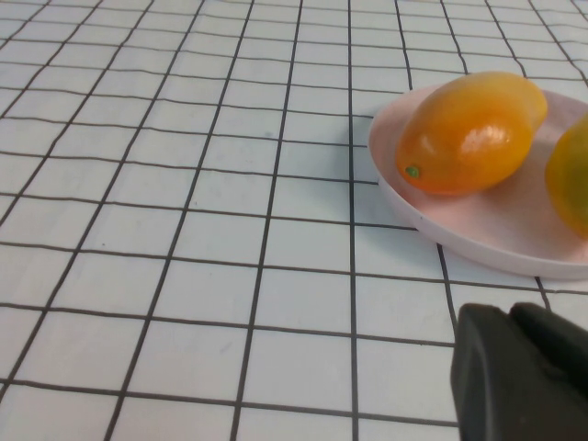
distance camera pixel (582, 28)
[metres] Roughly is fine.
0.52
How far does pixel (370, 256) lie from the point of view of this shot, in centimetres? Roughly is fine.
30
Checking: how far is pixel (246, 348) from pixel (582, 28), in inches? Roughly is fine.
18
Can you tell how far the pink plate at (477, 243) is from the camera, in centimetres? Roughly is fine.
28
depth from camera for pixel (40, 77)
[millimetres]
434
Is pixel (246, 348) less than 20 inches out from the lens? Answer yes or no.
Yes.
